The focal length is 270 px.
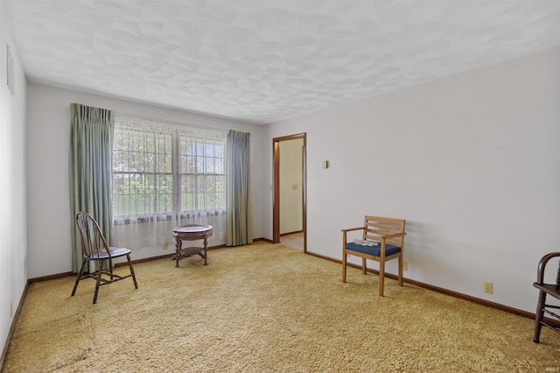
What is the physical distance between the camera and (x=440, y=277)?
3.06 meters

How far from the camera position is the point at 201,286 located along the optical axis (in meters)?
3.21

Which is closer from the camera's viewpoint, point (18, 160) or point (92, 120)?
point (18, 160)

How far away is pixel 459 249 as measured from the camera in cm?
291

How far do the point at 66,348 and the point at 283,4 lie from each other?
2.98 meters

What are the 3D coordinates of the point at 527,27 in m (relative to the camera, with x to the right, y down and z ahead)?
(1.89, -1.22, 2.03)

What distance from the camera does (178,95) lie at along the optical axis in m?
3.69

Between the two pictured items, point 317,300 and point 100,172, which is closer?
point 317,300

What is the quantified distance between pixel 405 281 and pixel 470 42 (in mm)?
2651

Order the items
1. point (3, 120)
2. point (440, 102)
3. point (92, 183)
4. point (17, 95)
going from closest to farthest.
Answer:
1. point (3, 120)
2. point (17, 95)
3. point (440, 102)
4. point (92, 183)

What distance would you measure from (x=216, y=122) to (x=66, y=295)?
3.36m

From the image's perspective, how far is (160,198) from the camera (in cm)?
429

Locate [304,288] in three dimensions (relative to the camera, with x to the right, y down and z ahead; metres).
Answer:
(0.30, 1.21, 3.14)

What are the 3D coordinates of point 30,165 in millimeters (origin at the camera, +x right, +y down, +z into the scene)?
(-3067, -263, 3254)

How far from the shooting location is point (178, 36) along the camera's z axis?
218cm

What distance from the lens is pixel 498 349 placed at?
2.00 metres

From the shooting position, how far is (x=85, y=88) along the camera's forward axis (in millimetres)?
3471

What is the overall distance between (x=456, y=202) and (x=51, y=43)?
167 inches

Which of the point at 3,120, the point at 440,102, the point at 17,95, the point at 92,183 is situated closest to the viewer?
the point at 3,120

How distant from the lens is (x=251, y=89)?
11.3 feet

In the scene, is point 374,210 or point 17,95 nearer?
point 17,95

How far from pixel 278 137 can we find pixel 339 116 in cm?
150

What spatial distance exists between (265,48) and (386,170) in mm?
2209
